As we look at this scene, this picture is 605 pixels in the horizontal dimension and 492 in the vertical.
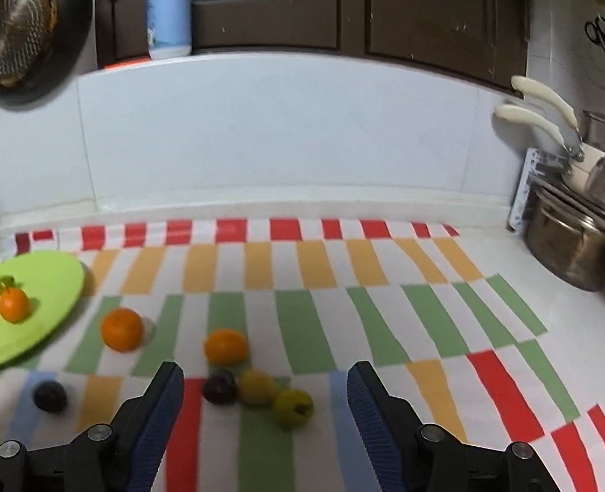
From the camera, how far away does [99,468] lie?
0.049m

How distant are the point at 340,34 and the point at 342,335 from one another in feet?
1.406

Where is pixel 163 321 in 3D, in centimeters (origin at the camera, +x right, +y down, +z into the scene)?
(-13.4, 7.2, 29.6)

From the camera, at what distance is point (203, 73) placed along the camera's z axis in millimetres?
371

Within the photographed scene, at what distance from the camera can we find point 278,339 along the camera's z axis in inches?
11.41

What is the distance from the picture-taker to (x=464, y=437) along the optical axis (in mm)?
203

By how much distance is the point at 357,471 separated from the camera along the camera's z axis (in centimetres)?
18.2

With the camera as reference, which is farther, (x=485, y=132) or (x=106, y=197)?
(x=485, y=132)

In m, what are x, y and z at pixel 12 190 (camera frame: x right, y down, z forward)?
(-0.452, -0.104, 0.372)

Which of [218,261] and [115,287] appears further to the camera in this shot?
[218,261]

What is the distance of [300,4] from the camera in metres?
0.400

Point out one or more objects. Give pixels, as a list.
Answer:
- metal pot (568, 242)

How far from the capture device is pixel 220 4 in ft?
1.249

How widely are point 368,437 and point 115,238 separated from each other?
0.447 metres

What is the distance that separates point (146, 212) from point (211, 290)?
17.9 cm

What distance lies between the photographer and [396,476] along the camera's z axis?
63 mm

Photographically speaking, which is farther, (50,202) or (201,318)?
(50,202)

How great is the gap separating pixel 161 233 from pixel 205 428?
304 mm
